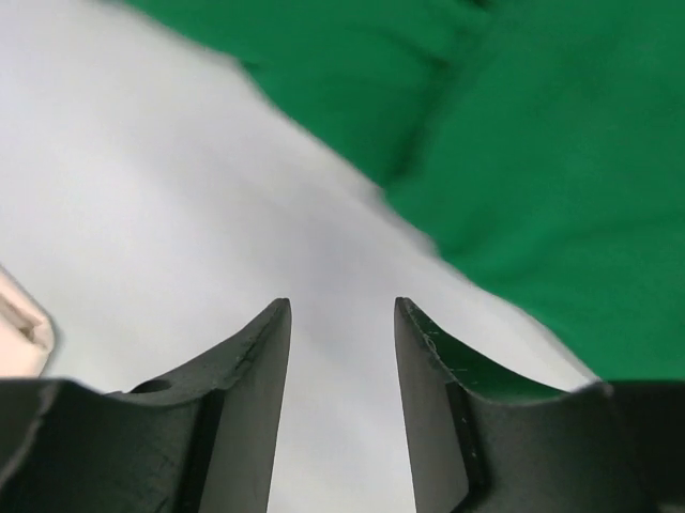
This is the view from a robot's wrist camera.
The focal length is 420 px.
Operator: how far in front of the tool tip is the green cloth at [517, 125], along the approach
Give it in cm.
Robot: 7.6
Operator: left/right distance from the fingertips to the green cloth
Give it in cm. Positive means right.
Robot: 7.6
